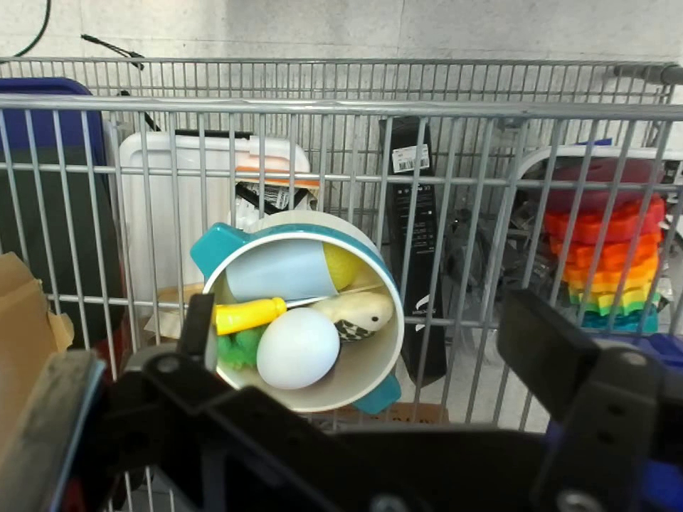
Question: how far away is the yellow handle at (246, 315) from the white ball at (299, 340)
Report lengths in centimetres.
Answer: Around 3.6 cm

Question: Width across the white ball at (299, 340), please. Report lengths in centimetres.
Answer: Around 5.4 cm

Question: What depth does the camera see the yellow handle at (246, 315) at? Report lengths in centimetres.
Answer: Around 31.1 cm

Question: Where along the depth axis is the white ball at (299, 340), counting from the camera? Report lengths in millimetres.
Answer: Around 299 mm

